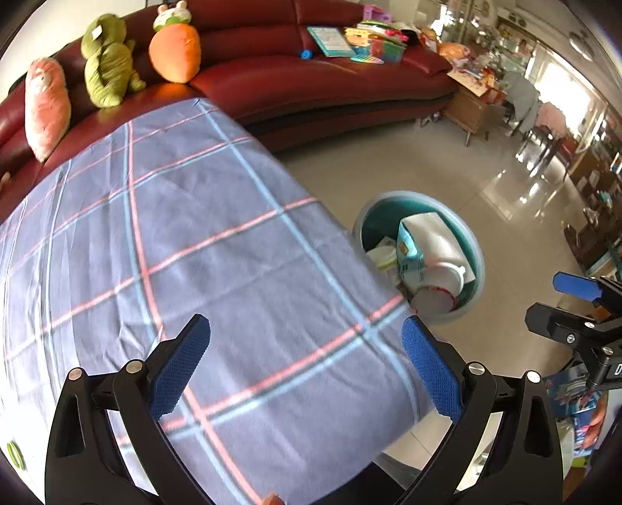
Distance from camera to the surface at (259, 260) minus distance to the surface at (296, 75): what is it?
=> -511 mm
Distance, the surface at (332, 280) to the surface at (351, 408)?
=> 118 mm
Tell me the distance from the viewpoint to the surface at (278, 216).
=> 256 mm
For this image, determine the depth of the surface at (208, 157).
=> 305 mm
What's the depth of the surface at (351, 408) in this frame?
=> 160 mm
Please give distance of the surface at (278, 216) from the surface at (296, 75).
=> 805 mm
